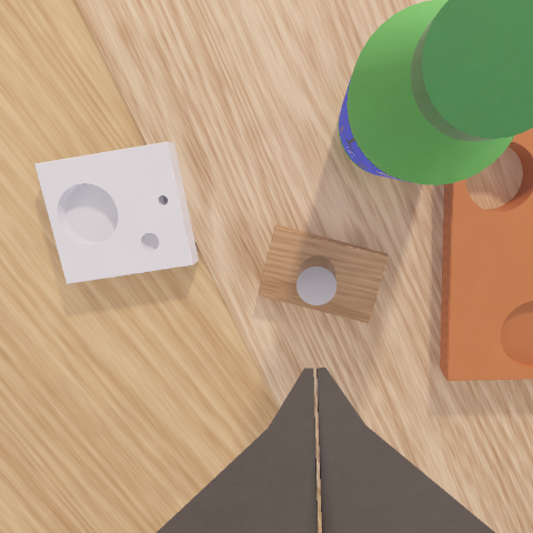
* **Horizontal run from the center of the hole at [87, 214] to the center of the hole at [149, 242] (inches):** 1.4
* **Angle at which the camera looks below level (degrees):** 76
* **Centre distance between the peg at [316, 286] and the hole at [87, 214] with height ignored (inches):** 5.0
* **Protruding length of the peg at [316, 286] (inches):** 1.1
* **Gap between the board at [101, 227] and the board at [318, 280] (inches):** 1.5
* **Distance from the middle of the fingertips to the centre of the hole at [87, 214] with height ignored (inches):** 5.0
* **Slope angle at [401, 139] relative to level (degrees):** 68
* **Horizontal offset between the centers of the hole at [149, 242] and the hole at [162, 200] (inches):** 0.9
